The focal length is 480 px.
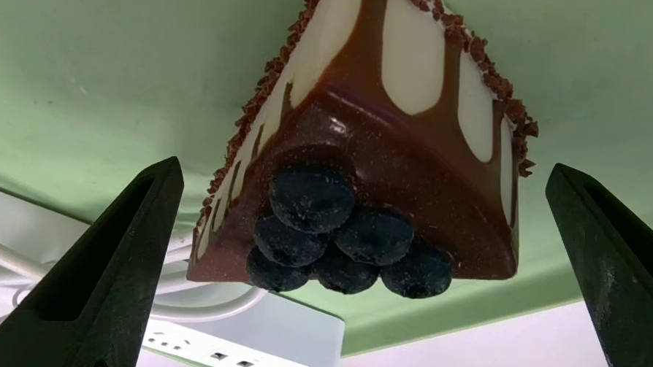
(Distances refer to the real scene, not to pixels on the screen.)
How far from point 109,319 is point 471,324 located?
0.17 meters

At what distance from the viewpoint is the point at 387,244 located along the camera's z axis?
0.09 metres

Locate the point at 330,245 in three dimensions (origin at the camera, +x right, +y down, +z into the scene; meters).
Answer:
(0.001, 0.013, 0.100)

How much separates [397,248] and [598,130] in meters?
0.07

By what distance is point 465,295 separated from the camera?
0.690ft

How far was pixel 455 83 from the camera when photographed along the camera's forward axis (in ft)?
0.31

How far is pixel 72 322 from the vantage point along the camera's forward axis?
0.07m

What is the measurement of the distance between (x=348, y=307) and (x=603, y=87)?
0.16 metres

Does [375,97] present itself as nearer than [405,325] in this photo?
Yes

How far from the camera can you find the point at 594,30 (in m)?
0.11

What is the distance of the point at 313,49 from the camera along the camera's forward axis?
0.278ft

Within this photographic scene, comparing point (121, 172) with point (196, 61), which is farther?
point (121, 172)

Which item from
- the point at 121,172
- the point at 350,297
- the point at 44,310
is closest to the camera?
the point at 44,310

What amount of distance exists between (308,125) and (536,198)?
10.3 cm

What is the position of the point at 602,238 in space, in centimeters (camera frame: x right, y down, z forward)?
(5.4, 1.1, 9.2)

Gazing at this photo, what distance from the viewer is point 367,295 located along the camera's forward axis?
22.4cm

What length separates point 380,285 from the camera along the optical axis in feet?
0.70

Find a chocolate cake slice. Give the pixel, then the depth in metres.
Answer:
[378,155], 0.084 metres
